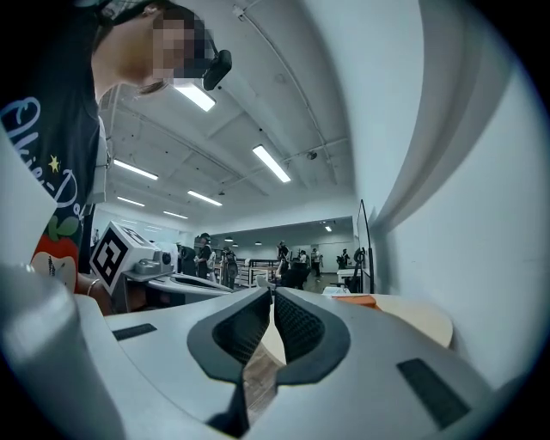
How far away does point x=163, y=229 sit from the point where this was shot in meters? Roughly 4.74 m.
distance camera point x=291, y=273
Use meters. Roughly 2.22 m.
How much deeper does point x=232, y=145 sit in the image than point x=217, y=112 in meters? Roughly 0.81 m.
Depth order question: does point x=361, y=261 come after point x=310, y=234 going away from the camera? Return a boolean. False
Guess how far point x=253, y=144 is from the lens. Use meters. Roughly 2.59 m.
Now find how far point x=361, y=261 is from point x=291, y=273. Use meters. Roughly 1.18 m.
